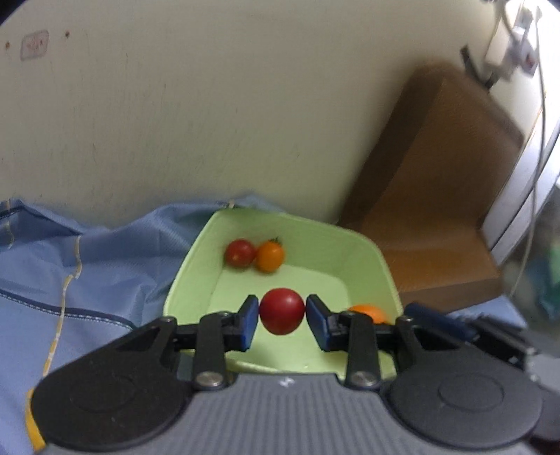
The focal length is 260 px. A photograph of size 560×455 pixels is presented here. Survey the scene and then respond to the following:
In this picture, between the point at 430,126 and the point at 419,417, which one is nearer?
the point at 419,417

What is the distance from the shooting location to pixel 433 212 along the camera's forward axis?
33.7 cm

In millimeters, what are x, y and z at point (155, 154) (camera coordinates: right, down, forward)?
(-115, -76, 202)

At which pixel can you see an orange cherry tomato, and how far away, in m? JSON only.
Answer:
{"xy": [270, 256], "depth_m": 0.249}

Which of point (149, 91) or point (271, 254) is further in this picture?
point (271, 254)

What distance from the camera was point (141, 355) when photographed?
64 millimetres

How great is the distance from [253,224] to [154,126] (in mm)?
137

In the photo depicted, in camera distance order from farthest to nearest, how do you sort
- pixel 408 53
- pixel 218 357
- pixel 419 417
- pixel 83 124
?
pixel 408 53 > pixel 83 124 > pixel 218 357 > pixel 419 417

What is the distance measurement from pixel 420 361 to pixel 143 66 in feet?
0.792

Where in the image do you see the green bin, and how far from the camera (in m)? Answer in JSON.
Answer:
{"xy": [368, 252], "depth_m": 0.260}

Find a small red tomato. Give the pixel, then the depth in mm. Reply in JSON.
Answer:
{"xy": [240, 253], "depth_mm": 245}

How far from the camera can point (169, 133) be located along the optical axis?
0.194 m

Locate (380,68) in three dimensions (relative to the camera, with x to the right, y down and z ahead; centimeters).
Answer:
(9.0, -16.7, 20.2)

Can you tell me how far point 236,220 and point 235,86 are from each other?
128 millimetres

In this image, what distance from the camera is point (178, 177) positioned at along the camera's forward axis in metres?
0.224

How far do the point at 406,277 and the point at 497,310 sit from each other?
0.214m

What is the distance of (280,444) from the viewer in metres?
0.040

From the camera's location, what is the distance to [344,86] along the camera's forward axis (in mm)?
209

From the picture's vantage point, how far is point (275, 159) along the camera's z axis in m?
0.244

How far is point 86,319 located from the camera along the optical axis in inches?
6.32

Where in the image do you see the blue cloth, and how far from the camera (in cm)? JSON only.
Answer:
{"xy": [105, 273], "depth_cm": 19.6}
